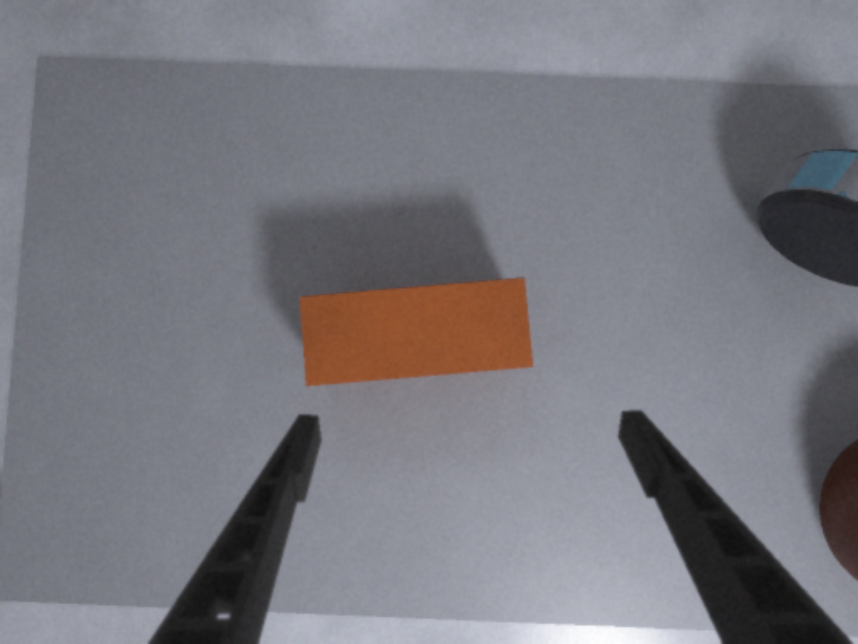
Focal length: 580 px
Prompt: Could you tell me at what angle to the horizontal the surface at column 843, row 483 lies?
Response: 83°

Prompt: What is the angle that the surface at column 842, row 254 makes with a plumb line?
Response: 0°

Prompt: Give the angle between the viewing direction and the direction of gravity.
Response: 4°

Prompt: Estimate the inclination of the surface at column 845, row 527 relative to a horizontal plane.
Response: 84°

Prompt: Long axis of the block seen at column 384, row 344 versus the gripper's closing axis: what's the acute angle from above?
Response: 4°

